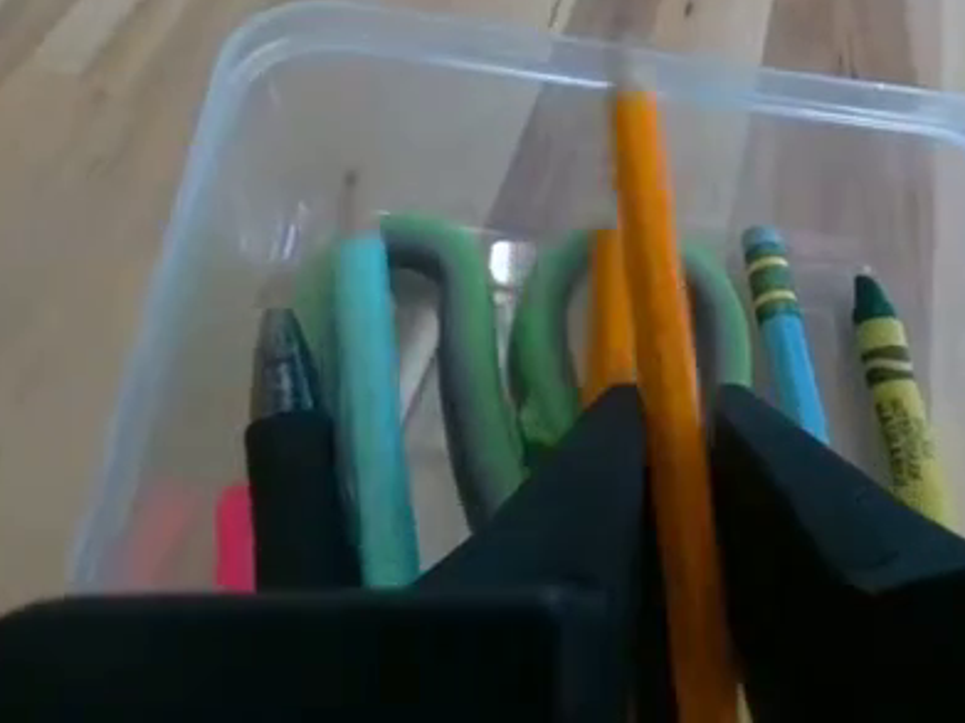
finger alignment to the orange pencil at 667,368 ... left by 0.2 cm, up by 1.5 cm
